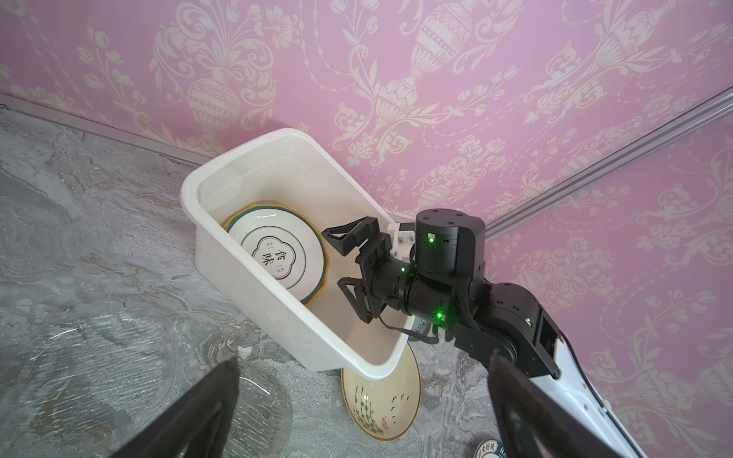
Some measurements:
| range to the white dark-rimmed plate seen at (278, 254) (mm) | 462 |
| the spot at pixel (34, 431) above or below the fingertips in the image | below |
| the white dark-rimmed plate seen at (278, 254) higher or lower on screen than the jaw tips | higher |
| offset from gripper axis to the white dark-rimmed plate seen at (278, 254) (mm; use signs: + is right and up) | (-148, -163) |
